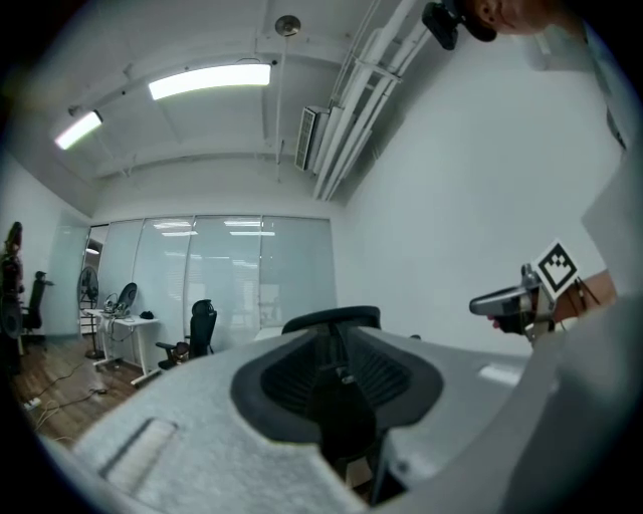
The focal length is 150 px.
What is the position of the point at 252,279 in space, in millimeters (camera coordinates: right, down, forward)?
(-1013, 318, 1931)

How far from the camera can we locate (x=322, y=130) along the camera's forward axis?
4.702ft

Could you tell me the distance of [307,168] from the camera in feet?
6.60

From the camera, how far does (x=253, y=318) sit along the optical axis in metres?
1.81

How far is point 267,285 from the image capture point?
1971mm

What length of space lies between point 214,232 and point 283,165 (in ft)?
5.51

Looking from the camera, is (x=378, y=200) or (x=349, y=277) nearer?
(x=378, y=200)

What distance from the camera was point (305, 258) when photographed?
7.260 ft

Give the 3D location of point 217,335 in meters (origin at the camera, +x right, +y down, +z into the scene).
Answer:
(-1.446, 1.052, 1.614)

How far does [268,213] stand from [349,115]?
1679mm

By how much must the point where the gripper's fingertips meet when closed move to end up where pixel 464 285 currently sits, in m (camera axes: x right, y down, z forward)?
(0.858, 0.132, 0.646)

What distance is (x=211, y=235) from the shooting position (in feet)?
6.20

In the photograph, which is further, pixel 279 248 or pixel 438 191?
pixel 279 248

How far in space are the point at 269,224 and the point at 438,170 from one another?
2133 mm

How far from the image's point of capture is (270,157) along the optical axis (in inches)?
94.59

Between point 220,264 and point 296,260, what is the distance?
1084 millimetres

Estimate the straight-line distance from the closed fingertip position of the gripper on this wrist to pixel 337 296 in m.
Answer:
2.16

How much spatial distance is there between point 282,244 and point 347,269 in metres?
1.04

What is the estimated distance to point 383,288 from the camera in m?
1.59

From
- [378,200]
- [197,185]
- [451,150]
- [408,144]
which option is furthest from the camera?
[197,185]

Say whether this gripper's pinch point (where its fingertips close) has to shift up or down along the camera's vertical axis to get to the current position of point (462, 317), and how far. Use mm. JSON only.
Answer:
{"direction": "down", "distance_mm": 342}

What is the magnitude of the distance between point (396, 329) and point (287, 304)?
1.38 m

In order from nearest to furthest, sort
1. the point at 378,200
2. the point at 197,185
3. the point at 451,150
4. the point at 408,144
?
the point at 451,150 < the point at 408,144 < the point at 378,200 < the point at 197,185

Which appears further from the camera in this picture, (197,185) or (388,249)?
(197,185)

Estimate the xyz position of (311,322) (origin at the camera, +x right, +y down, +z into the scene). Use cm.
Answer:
(-3.8, 16.6, 35.8)

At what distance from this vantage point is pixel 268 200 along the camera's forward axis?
2250mm

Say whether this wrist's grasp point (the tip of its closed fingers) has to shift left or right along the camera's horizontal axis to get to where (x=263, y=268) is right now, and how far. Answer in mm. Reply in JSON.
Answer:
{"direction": "left", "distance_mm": 888}
